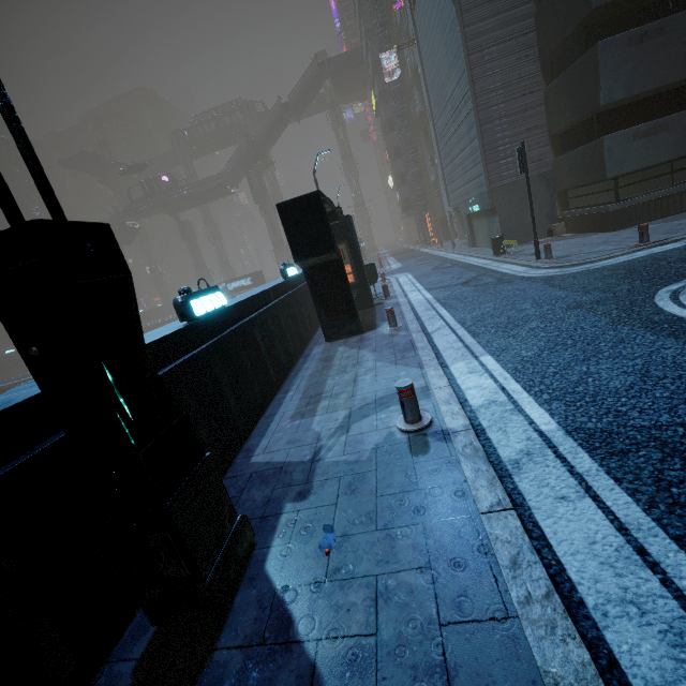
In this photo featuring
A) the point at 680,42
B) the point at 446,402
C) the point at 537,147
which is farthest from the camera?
the point at 537,147

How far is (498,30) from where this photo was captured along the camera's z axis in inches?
598

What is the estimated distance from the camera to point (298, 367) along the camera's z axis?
845 cm

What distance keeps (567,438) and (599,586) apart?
155 centimetres

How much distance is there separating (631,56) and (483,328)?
12775 mm

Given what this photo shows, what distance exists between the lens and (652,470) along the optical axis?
2818 mm

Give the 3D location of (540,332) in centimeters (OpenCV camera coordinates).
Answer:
(356, -18, 617)

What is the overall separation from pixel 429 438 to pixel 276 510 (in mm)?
1912

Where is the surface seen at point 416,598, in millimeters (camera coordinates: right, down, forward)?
(510, 1776, 2383)

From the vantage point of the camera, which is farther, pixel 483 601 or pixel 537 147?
pixel 537 147

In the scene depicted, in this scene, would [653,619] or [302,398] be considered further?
[302,398]

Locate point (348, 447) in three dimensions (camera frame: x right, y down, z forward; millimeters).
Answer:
(76, 1347, 4422)

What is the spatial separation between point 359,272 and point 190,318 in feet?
27.2

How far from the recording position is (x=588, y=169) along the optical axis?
549 inches

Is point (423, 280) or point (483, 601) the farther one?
point (423, 280)

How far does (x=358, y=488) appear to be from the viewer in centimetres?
363

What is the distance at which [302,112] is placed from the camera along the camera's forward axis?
53.3 metres

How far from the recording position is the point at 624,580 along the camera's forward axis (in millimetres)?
2127

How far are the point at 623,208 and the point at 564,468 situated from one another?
1480 cm

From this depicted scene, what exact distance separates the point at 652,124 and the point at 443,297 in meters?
10.2

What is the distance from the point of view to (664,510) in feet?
8.10

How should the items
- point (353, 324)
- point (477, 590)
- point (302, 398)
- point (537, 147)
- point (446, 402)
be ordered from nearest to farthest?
point (477, 590), point (446, 402), point (302, 398), point (353, 324), point (537, 147)

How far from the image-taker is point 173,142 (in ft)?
222
